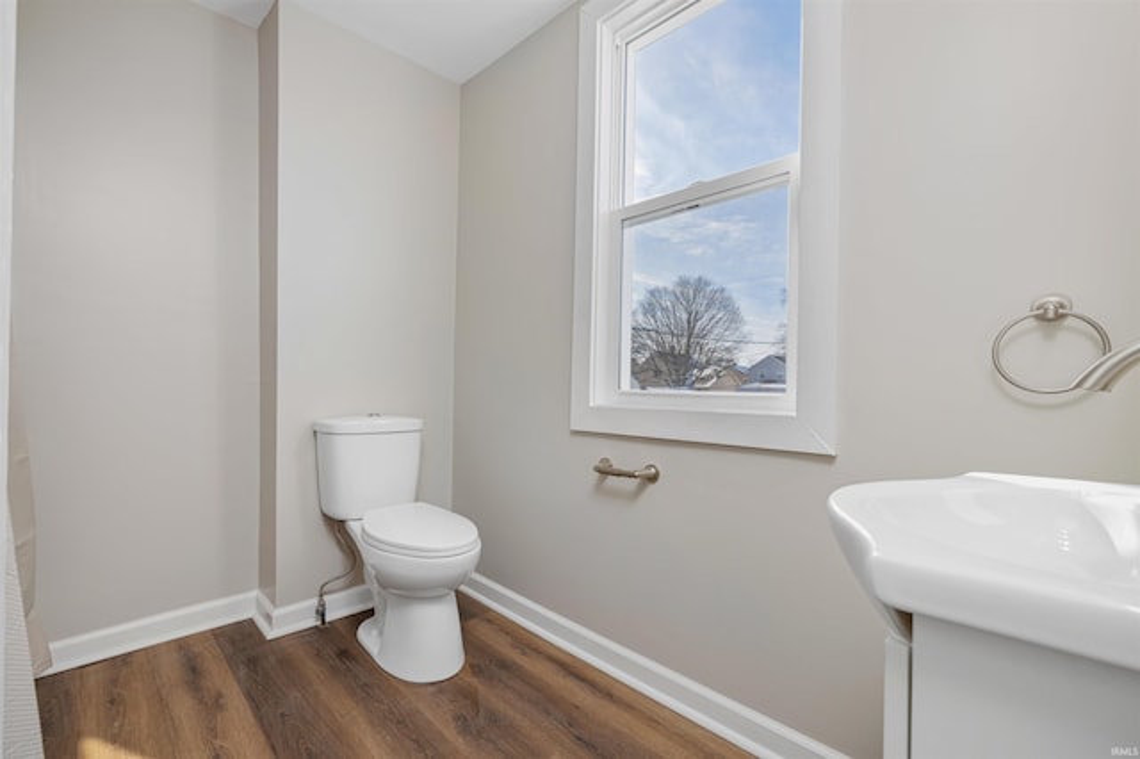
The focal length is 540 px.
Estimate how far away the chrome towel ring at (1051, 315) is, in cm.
98.1
